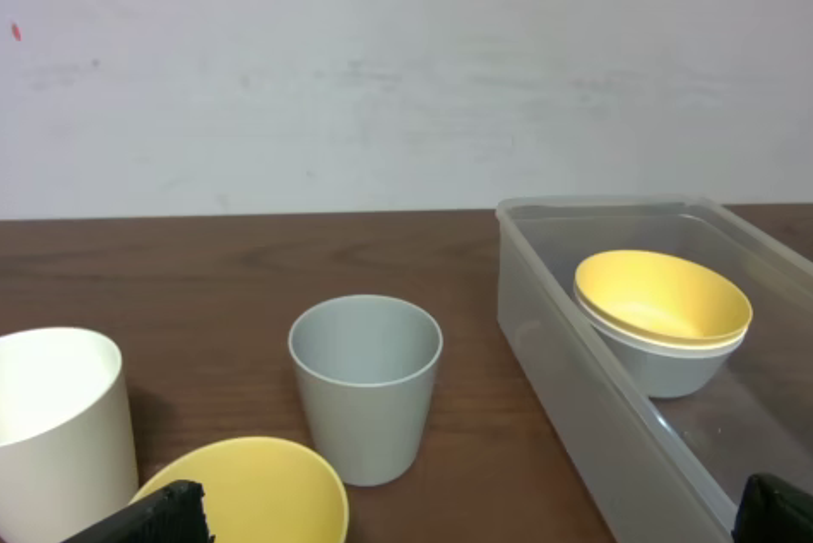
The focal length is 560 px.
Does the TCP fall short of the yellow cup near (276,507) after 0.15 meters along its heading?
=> no
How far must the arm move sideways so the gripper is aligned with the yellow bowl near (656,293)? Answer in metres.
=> 0.148 meters to the right
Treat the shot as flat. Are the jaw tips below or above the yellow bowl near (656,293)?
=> below
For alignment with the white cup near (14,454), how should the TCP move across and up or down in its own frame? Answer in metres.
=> 0.172 meters to the left, then 0.072 meters down
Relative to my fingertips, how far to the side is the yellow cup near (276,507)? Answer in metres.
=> 0.077 meters to the left
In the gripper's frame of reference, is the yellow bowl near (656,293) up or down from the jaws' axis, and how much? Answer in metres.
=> 0.102 meters down
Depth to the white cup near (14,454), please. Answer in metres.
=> 0.213 meters
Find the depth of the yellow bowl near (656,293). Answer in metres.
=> 0.420 meters
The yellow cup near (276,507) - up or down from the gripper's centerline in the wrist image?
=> down
